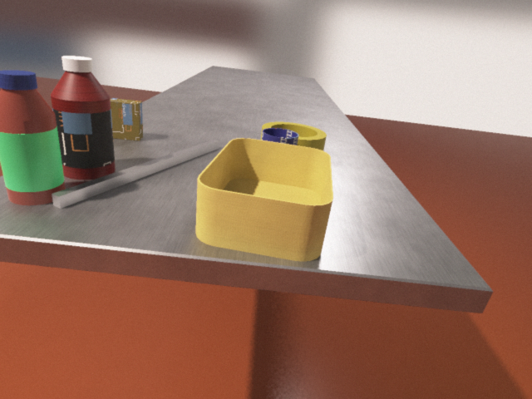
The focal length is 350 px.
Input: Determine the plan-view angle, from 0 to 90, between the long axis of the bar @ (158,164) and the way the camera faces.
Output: ~24 deg
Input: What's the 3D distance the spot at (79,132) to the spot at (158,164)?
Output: ~10 centimeters
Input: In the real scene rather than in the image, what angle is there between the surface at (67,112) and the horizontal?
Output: ~89 deg
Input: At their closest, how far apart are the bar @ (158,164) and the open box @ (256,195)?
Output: ~9 centimeters
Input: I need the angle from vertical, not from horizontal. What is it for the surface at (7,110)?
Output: ~28 deg
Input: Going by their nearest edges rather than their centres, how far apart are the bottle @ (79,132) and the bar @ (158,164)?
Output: ~2 centimeters
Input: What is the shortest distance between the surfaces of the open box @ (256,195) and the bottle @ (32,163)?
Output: ~16 centimeters
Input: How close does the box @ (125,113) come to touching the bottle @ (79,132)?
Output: ~11 centimeters
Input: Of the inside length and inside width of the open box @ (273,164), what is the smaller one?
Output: ~12 centimeters
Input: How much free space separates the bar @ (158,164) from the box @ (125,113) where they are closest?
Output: ~10 centimeters
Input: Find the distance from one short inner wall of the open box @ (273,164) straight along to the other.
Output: ~17 centimeters
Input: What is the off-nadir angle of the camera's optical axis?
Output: ~65 deg
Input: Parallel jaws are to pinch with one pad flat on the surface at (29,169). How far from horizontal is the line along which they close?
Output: ~0 deg
